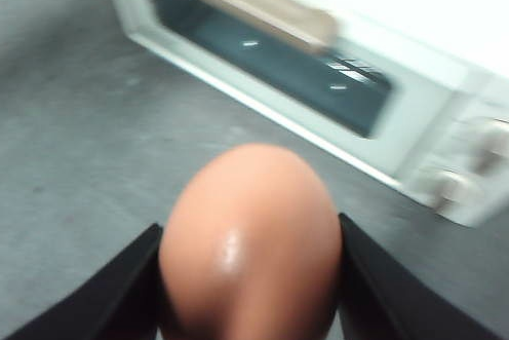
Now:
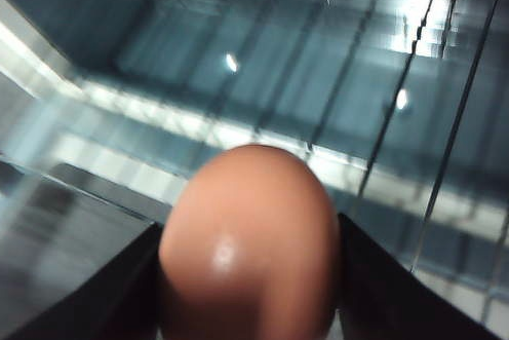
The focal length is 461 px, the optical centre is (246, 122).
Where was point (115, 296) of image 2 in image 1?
on the gripper
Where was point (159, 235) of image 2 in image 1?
on the gripper
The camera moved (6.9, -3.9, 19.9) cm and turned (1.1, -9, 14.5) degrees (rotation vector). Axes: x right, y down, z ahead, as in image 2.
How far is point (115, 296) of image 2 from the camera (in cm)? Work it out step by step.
Match in image 1: it moves with the camera, so can't triangulate
Estimated depth: about 8.3 cm
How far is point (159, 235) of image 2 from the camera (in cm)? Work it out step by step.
Match in image 1: it moves with the camera, so can't triangulate
Estimated depth: about 10.9 cm
